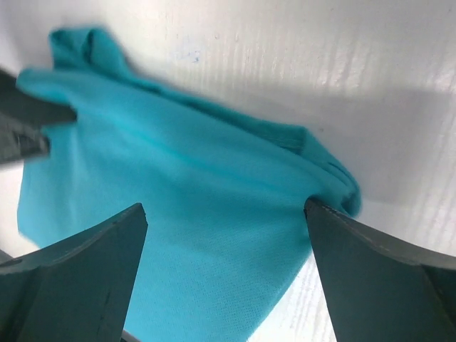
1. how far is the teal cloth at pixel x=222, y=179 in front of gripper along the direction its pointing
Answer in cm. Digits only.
3
